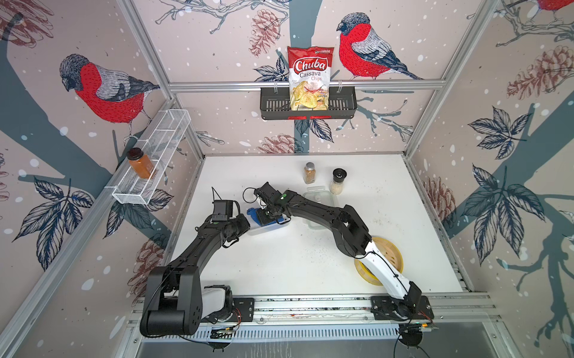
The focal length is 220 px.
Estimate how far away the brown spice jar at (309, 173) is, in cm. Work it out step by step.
Real size ≈ 11.1 cm
Edge pixels: (309, 162), (309, 184)
Size in the image = 184 - 162 = 22 px
Depth = focal length * real size / size in the image = 220 * 11.1 / 22 = 111.0 cm
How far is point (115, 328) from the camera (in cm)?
68.2
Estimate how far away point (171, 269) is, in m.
0.447
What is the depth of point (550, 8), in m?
0.568
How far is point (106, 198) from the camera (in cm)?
61.8
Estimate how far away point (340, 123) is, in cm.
116.4
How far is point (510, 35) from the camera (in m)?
0.672
